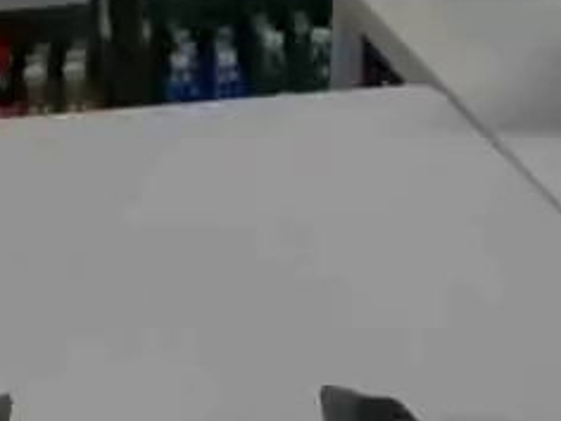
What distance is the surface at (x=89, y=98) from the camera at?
It's roughly 1.345 metres from the lens.
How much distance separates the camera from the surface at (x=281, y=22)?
1.453 metres.
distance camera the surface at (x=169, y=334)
Maybe 0.362 metres.
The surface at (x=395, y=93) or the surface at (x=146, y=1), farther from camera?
The surface at (x=146, y=1) is more distant.
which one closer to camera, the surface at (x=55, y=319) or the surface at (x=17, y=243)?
Looks like the surface at (x=55, y=319).
